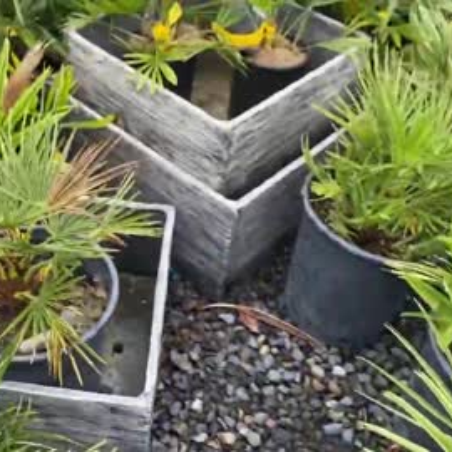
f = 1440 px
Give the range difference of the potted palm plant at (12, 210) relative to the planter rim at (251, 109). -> about -0.47 metres
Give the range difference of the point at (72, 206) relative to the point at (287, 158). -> about -0.60 metres
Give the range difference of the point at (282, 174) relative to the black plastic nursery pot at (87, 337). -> about 0.40 metres
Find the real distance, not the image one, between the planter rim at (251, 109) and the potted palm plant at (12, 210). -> about 0.65 metres
